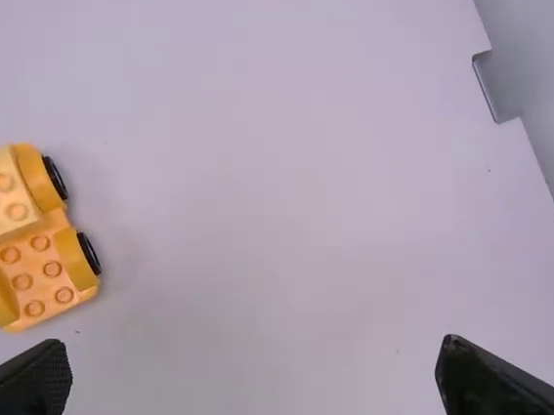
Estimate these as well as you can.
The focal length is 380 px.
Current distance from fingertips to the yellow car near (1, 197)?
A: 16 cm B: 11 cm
A
